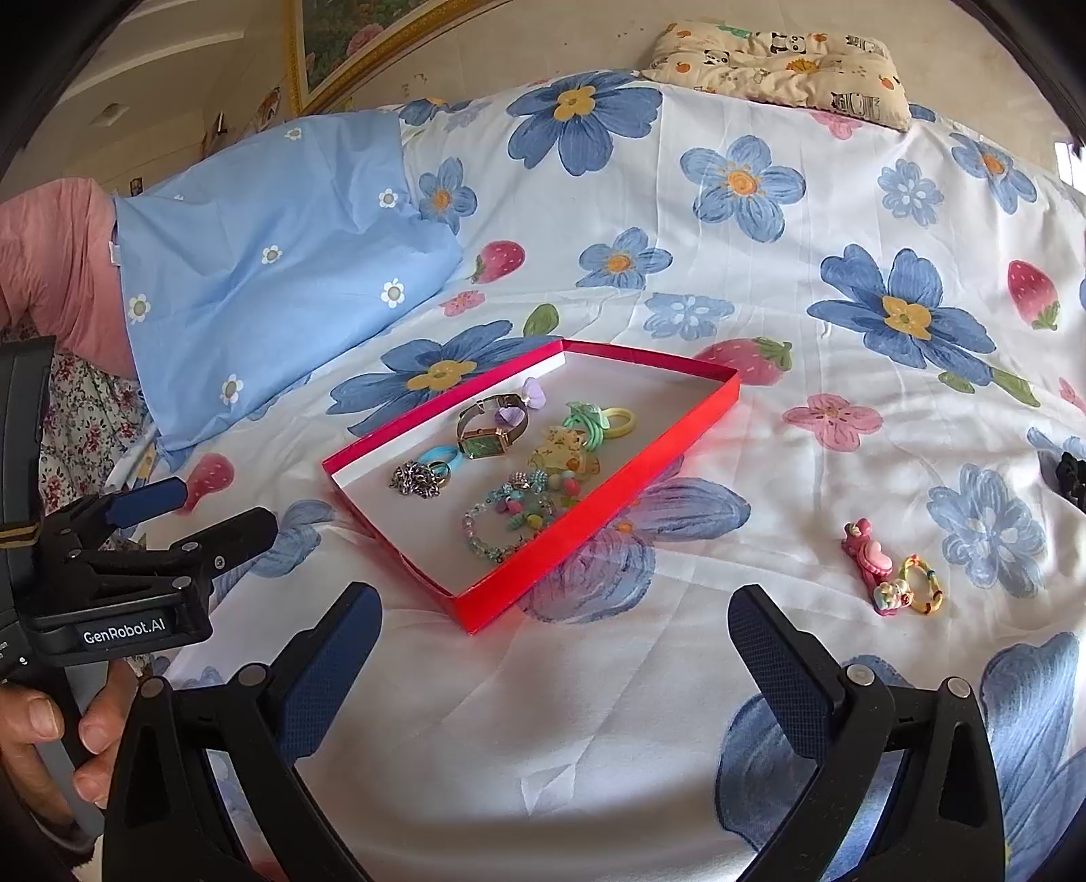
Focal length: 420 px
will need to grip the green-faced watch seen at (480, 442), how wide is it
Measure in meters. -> Approx. 0.065 m
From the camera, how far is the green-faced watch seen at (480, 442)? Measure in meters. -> Approx. 0.314 m
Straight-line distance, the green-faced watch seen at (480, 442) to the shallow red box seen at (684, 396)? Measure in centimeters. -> Approx. 17.8 cm
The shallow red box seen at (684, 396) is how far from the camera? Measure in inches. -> Approx. 13.7 in
